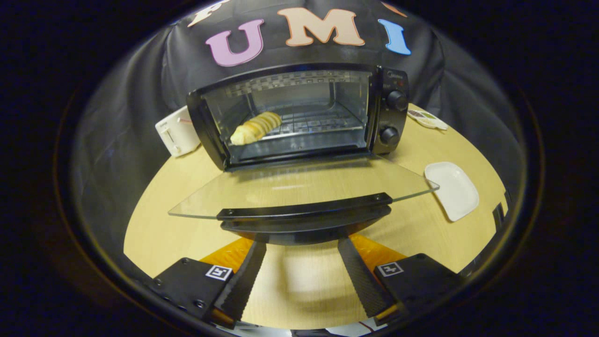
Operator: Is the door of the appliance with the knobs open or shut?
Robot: It is open, with its glass door folded down towards the camera.
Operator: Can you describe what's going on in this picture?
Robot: A wide, round fisheye view shows a black toaster oven with a pale, ridged pastry inside, standing on a light wooden table. A gripper's two jaws reach in from the bottom, near the oven's lowered glass door, and white items sit to either side. Behind it hangs dark fabric with colourful letters, including a U, an M and an I.
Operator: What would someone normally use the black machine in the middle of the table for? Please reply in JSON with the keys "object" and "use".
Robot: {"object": "toaster oven", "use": "toasting, baking or warming food"}
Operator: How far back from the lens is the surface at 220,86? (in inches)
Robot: ~5.9 in
